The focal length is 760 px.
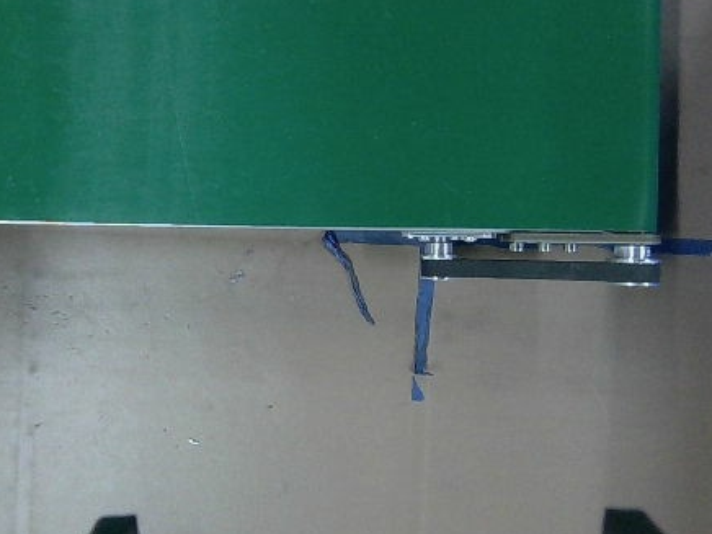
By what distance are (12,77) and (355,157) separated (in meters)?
0.19

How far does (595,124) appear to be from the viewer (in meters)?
0.40

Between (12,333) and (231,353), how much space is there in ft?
0.46

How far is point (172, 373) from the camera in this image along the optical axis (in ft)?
1.55

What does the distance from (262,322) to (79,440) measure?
0.14m

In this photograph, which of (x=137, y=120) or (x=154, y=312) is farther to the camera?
(x=154, y=312)

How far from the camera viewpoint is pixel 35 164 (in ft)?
1.29

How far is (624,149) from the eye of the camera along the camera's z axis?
0.41 meters

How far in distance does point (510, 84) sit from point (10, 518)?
401 mm

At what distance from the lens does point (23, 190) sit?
1.289 feet

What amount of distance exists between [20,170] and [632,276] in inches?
12.90

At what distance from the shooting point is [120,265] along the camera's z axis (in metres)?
0.47

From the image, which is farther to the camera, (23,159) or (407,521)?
(407,521)

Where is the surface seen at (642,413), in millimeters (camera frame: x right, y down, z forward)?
(177, 91, 482)

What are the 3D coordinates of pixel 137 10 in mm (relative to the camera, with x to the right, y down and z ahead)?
(-115, -136, 394)

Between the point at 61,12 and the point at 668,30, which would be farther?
the point at 668,30

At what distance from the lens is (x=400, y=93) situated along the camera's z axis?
0.40 meters

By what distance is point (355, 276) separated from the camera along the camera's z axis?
474mm

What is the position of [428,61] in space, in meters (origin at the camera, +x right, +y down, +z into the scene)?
(0.038, -0.108, 0.400)

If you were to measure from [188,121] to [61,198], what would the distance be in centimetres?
7.9

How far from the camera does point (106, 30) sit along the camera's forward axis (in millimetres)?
394
